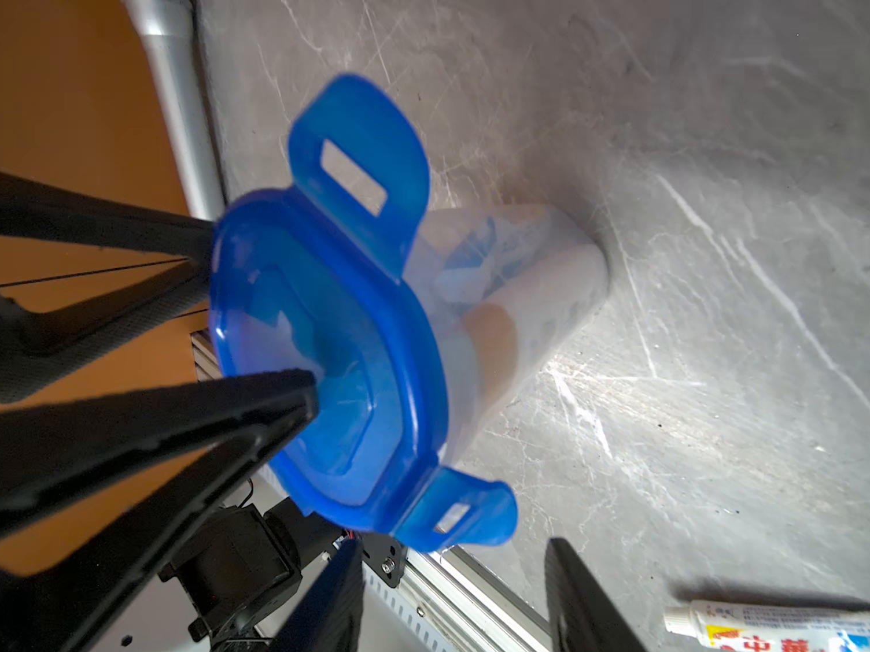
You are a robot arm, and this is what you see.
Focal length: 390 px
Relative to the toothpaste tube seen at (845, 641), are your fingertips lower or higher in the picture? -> The fingertips are higher in the picture.
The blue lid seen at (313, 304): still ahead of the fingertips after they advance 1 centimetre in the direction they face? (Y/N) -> Y
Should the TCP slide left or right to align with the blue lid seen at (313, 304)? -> Compared with the jaws, the blue lid seen at (313, 304) is off to the left.
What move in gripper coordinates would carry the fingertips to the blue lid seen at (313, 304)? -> In the end effector's own frame, reaching the blue lid seen at (313, 304) takes a move of 1.3 inches left, 2.1 inches up and 0.8 inches forward.
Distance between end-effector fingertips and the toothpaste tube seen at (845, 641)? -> The gap from the gripper tips to the toothpaste tube seen at (845, 641) is around 7.6 inches.
